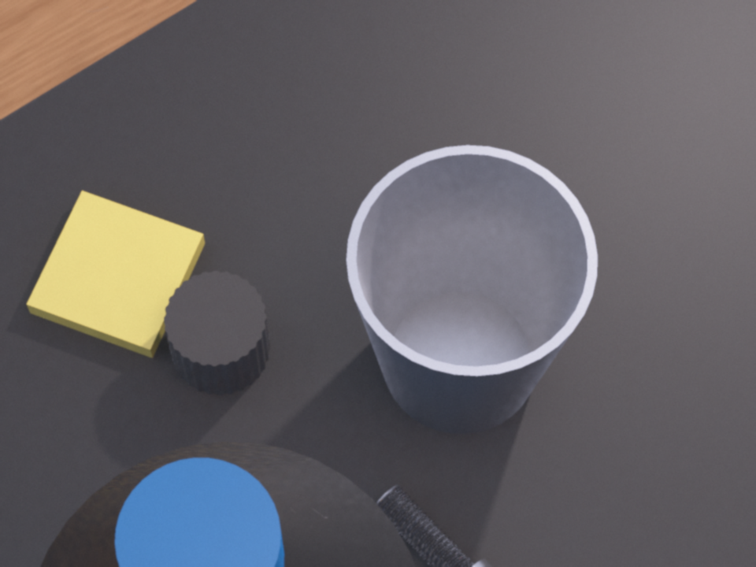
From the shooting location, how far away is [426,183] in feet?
2.14

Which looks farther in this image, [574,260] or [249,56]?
[249,56]

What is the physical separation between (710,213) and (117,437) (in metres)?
0.23

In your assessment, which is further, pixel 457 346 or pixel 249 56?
pixel 249 56

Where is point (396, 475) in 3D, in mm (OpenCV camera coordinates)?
(6, 66, 697)

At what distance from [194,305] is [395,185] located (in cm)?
9.0

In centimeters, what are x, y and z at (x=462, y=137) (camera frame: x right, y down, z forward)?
(3.1, -5.4, 74.7)

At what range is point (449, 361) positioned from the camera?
70.8 cm

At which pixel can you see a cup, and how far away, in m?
(469, 281), 0.712 m

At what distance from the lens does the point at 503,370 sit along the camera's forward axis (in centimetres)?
61.5

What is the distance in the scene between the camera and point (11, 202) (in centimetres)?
73.6

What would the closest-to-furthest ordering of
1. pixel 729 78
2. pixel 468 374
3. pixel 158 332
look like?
pixel 468 374 < pixel 158 332 < pixel 729 78

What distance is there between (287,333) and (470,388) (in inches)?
4.14

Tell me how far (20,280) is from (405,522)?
165 mm

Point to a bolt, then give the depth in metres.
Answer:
(422, 531), 0.674 metres

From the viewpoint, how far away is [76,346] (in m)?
0.71

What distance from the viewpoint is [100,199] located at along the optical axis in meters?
0.73

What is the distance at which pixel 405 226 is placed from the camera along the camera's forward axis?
0.67m

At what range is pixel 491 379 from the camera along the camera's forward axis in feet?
2.04
